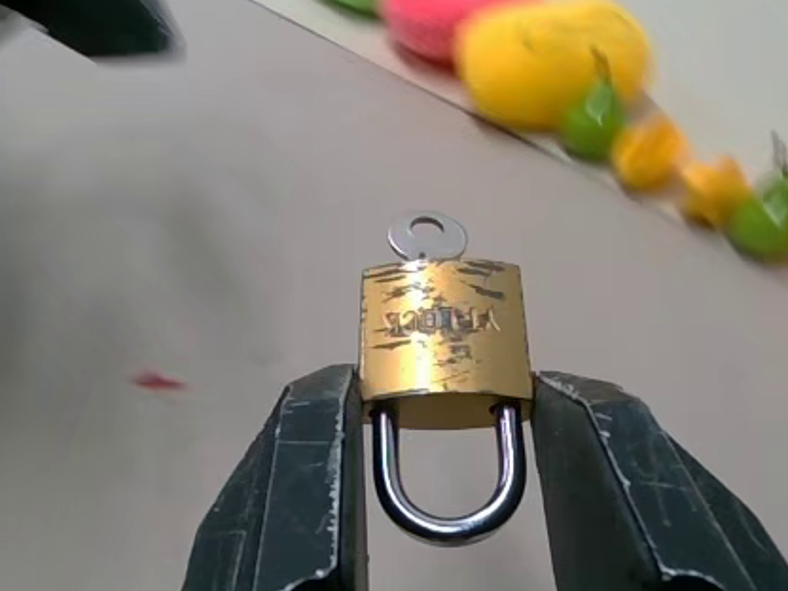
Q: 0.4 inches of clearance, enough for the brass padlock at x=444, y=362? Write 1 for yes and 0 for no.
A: 0
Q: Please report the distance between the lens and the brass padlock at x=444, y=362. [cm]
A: 10.1 centimeters
